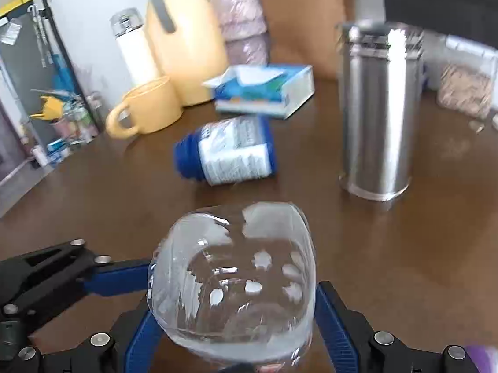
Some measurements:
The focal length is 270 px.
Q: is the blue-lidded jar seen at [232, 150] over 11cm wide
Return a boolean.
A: False
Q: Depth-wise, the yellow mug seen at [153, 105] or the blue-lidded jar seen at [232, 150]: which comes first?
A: The blue-lidded jar.
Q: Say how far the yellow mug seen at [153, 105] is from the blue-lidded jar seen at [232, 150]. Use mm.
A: Roughly 255mm.
